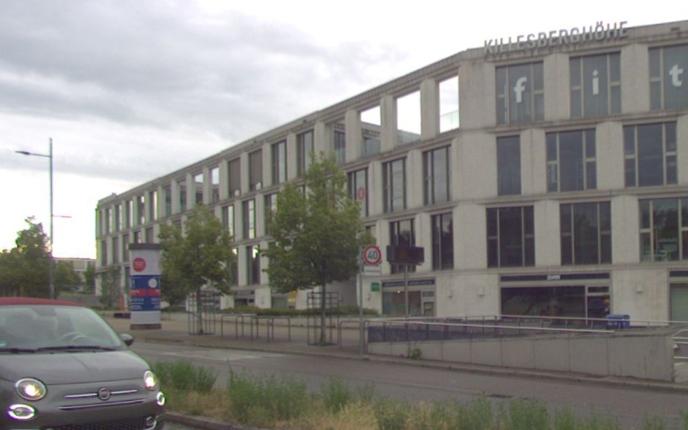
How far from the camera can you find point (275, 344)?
26.9 meters

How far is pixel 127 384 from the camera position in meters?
7.19

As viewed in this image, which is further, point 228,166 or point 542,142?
point 228,166

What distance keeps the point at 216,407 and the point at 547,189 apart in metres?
32.3

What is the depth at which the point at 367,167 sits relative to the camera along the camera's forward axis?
49049 mm

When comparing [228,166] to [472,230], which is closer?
[472,230]

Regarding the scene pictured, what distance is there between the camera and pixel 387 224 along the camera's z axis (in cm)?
4667

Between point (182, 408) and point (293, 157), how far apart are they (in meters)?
48.7

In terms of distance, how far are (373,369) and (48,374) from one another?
12.2m

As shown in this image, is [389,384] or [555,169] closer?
[389,384]

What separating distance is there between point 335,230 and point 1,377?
18584mm

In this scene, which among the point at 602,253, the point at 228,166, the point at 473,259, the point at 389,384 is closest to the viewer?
the point at 389,384

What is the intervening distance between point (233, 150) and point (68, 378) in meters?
61.0

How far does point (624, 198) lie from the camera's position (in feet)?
120

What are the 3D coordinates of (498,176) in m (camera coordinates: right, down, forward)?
(8.91, -2.15, 40.43)

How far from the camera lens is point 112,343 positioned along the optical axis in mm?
8021

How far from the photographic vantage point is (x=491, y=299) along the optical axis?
128 feet

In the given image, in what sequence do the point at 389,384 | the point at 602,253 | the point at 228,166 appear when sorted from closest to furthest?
the point at 389,384, the point at 602,253, the point at 228,166

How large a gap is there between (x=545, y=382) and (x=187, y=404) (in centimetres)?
885

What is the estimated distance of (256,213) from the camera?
204 feet

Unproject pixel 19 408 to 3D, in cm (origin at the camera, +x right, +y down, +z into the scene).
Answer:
(-283, 167, 658)

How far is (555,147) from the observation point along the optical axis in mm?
38819

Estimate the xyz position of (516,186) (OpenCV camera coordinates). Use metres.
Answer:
(10.62, -1.78, 42.93)
